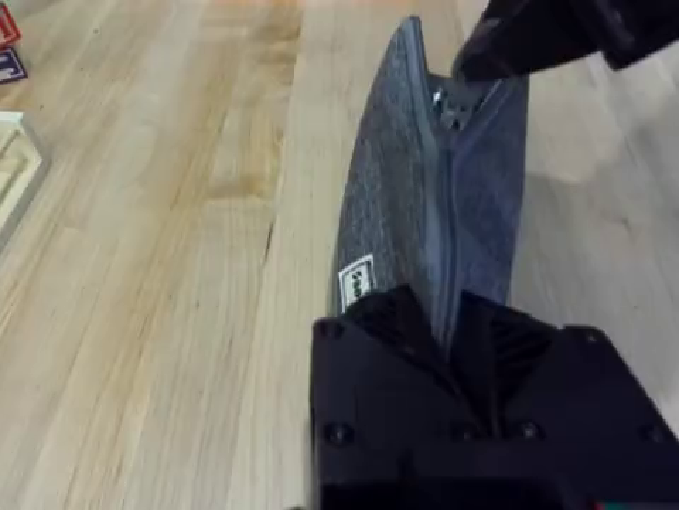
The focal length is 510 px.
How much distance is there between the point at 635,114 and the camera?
379 millimetres

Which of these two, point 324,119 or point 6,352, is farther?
point 324,119

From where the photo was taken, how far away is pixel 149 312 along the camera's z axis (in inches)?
10.84

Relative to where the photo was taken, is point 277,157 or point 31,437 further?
point 277,157

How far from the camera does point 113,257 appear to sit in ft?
0.977

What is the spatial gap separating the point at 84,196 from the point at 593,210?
0.321 meters

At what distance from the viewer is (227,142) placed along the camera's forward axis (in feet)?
1.181

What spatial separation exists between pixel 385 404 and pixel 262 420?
0.146 metres

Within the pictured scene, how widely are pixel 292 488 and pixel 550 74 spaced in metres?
0.351

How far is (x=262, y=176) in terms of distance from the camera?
33.9 cm

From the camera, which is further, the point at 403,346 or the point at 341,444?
the point at 403,346

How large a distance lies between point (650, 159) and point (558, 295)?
0.442 ft

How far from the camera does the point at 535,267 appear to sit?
0.297 metres

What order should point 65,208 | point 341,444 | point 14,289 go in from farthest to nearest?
point 65,208 > point 14,289 > point 341,444

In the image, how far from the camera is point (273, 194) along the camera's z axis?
1.082ft

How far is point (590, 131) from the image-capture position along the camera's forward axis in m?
0.368

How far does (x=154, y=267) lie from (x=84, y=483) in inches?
4.71

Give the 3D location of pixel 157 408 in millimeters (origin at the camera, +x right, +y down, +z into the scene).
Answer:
(-88, 74, 243)

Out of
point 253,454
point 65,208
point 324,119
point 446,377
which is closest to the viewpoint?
point 446,377

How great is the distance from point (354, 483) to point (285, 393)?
0.164m

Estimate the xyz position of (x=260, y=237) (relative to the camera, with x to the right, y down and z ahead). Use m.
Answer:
(-0.048, -0.011, 0.308)

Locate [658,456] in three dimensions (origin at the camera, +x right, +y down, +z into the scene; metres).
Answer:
(0.055, 0.035, 0.094)

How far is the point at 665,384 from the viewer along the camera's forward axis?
0.257 meters
